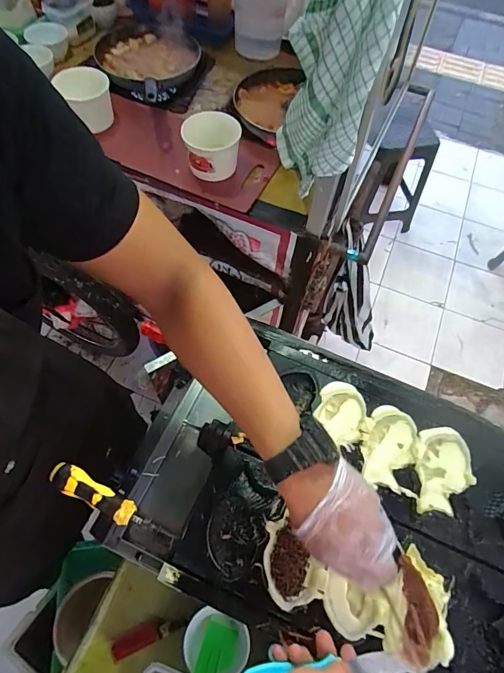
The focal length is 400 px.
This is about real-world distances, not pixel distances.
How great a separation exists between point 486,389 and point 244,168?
1.368m

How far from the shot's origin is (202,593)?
47.9 centimetres

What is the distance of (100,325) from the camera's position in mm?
1399

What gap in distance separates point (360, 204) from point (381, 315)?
0.703 m

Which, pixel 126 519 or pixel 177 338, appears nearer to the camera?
pixel 177 338

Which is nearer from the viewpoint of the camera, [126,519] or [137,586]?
[126,519]

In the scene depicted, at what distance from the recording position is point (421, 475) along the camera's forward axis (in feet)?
1.845

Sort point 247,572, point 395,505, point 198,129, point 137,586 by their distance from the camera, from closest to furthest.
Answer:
point 247,572, point 395,505, point 137,586, point 198,129

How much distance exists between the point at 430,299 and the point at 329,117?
4.936ft

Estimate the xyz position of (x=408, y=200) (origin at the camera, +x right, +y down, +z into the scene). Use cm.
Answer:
(74.0, -64.0, 188.7)

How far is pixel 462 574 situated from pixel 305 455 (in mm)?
304

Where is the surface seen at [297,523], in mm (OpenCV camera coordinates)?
(45, 186, 400)

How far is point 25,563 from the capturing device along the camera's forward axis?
735 mm

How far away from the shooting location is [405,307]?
1.805m

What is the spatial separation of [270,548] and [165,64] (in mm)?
981

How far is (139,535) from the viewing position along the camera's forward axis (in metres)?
0.539

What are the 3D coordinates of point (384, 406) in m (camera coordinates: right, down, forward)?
(0.199, 0.105, 0.603)

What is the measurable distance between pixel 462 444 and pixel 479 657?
24.9cm

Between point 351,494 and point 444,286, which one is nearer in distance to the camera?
point 351,494

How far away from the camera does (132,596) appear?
627mm

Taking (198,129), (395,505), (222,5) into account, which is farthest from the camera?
(222,5)

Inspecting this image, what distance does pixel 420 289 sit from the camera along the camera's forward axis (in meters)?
1.831

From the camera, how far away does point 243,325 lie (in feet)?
1.390
